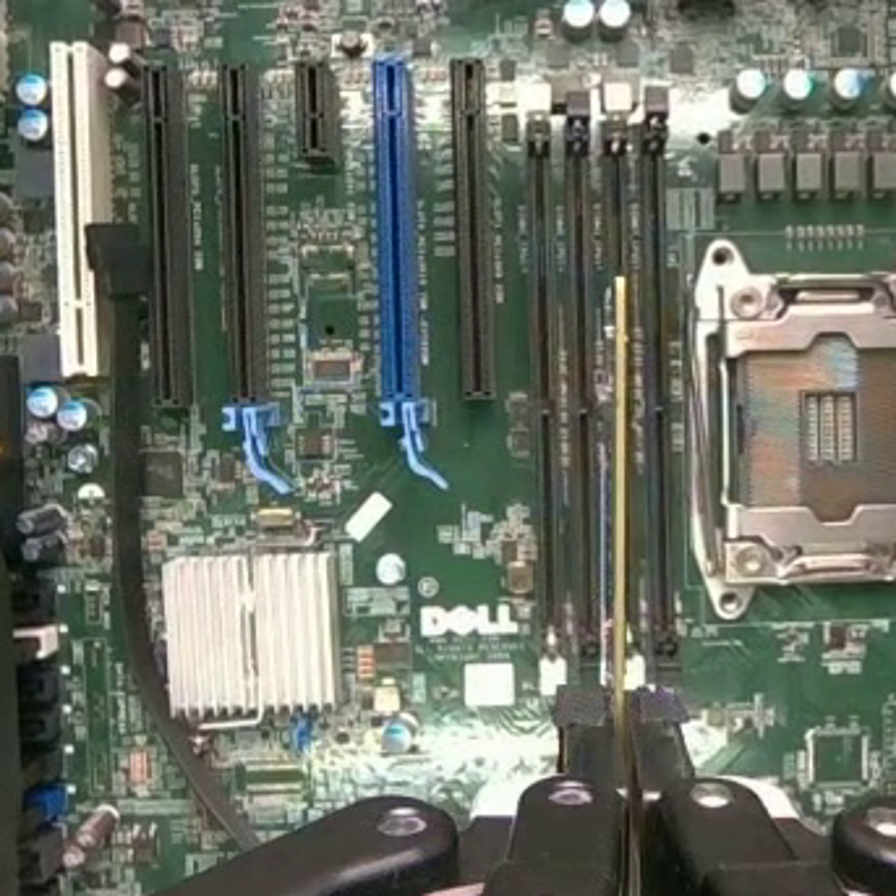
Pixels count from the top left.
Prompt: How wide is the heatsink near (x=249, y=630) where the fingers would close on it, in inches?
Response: approximately 1.7 in

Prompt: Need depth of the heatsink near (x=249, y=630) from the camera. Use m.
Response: approximately 0.276 m

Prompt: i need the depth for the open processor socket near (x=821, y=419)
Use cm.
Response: approximately 28.2 cm

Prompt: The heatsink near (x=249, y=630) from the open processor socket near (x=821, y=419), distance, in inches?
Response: approximately 6.5 in

